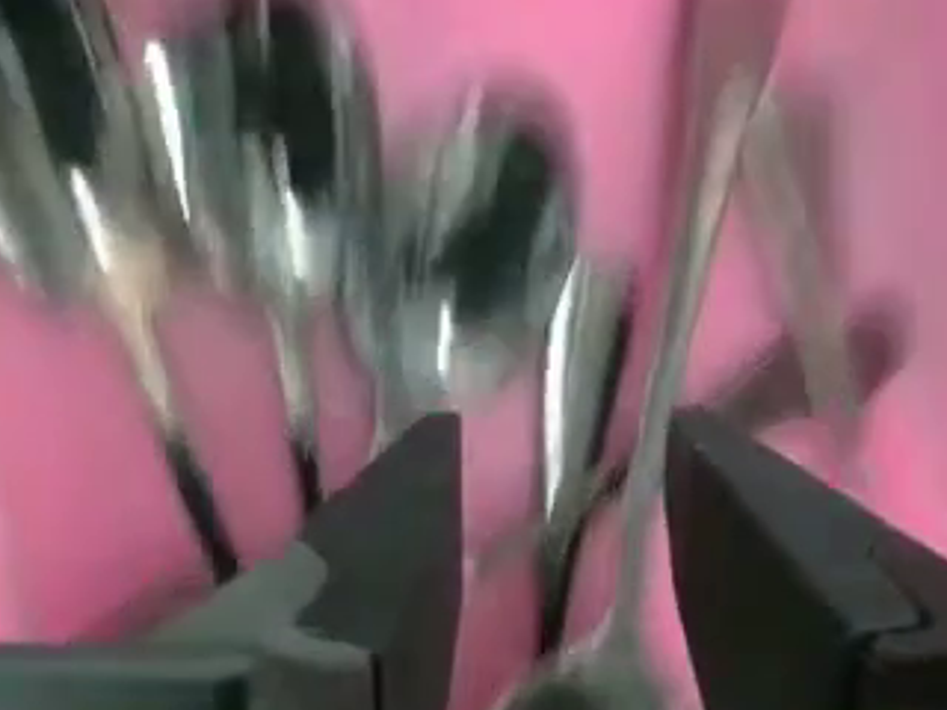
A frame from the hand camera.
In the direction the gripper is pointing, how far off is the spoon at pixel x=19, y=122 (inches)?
2.5 in.

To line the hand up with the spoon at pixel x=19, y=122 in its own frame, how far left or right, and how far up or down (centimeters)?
Left 8.5 cm, then up 2.6 cm.

